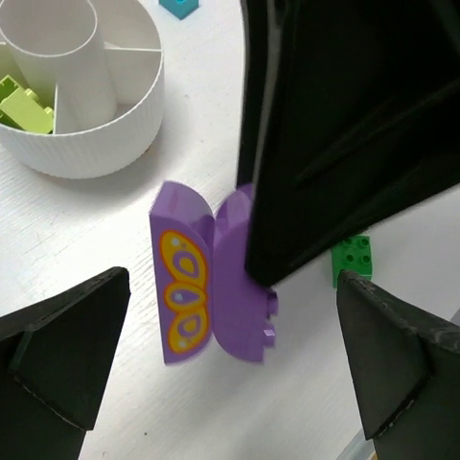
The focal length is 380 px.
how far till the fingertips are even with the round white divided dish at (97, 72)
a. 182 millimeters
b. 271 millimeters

a. 182 millimeters

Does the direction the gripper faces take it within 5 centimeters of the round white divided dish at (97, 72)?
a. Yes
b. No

b. No

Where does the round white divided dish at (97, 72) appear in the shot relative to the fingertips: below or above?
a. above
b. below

a. above

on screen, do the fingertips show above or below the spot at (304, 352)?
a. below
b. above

b. above

